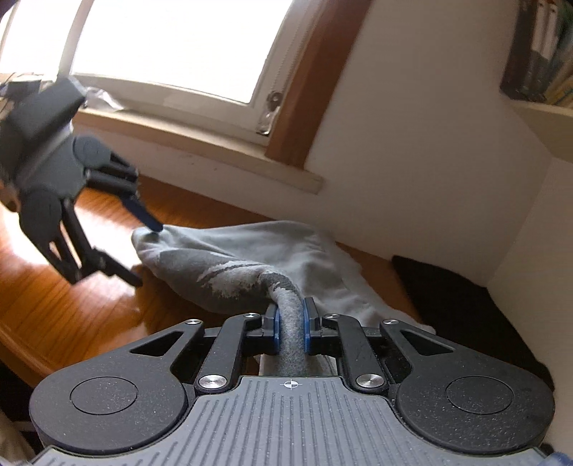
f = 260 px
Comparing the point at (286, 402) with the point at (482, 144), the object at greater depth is the point at (482, 144).
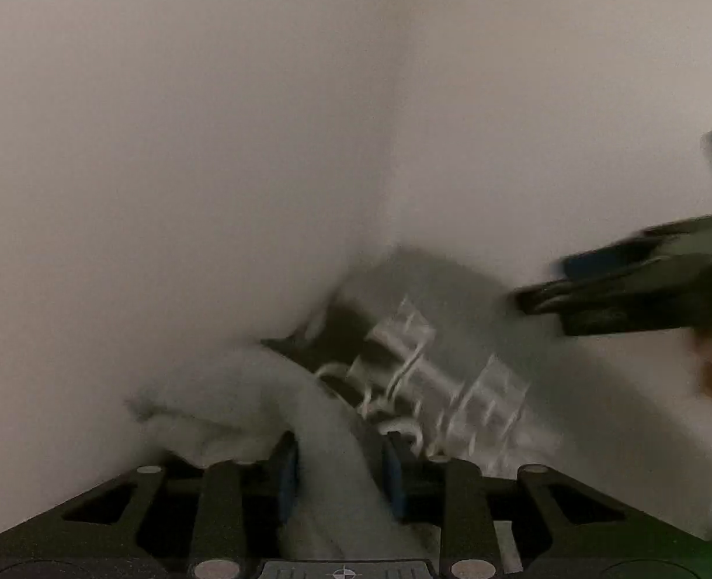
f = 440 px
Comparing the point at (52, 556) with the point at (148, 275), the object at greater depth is the point at (148, 275).
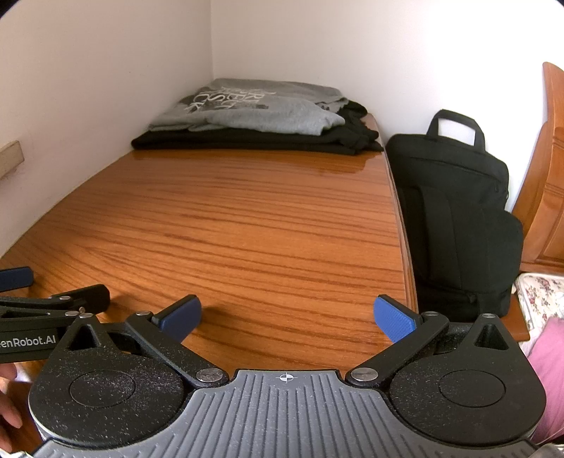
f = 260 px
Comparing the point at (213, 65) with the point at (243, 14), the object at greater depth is the point at (213, 65).
